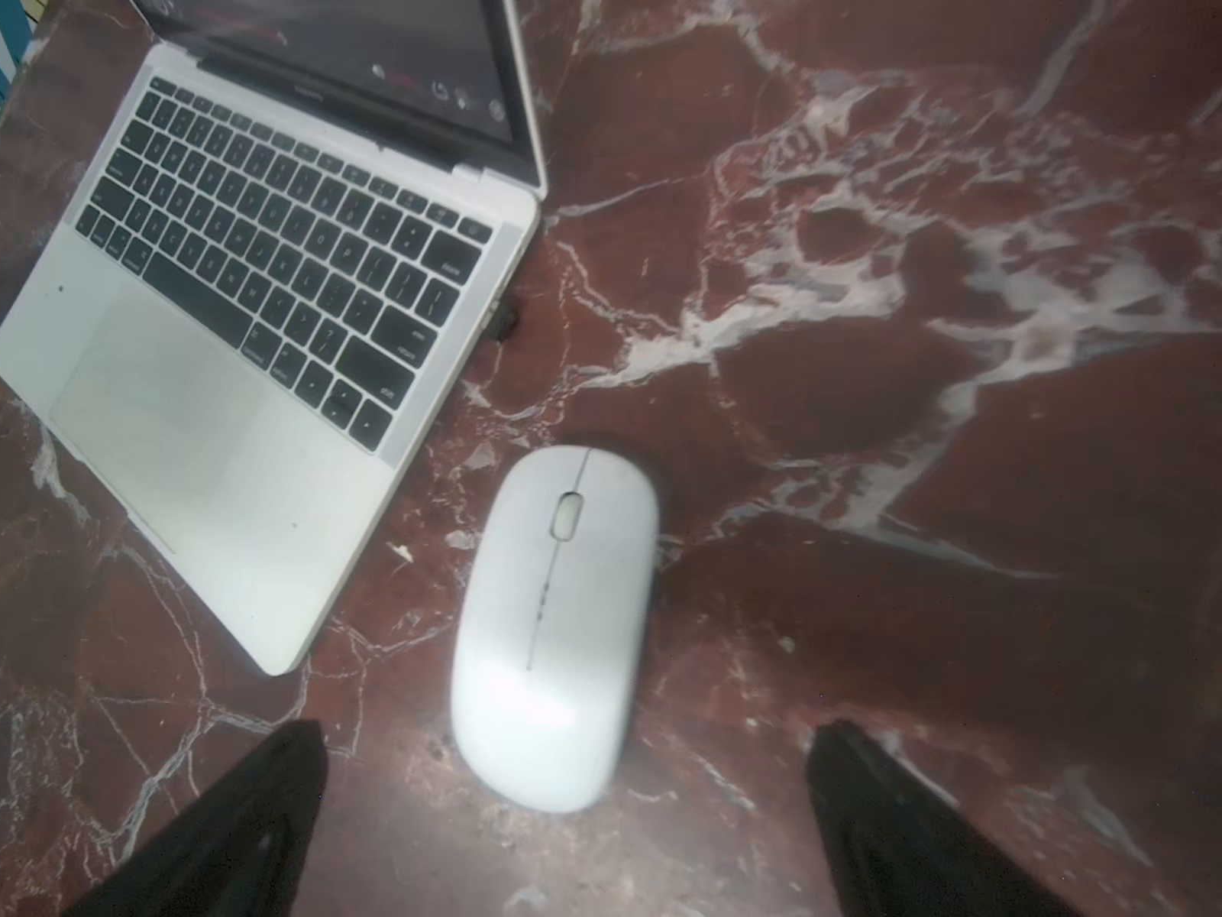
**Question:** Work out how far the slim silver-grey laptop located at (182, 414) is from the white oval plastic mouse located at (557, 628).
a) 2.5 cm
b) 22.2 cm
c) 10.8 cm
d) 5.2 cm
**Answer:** b

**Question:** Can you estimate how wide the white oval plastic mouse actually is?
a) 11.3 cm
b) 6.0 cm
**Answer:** b

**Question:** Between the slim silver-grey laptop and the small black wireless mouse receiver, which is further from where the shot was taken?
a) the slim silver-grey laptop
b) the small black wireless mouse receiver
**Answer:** a

